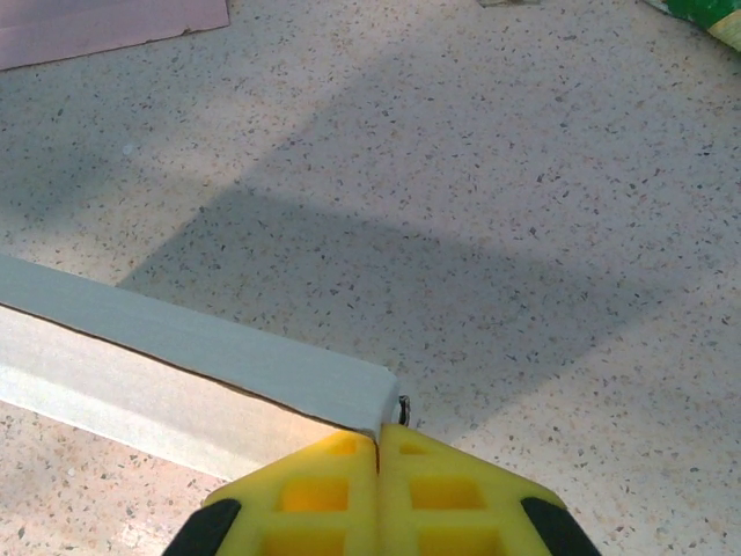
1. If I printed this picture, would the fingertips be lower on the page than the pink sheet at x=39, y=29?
yes
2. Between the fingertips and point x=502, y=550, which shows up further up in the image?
the fingertips
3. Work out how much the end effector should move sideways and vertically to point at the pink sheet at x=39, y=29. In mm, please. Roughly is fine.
238 to the left, then 92 up
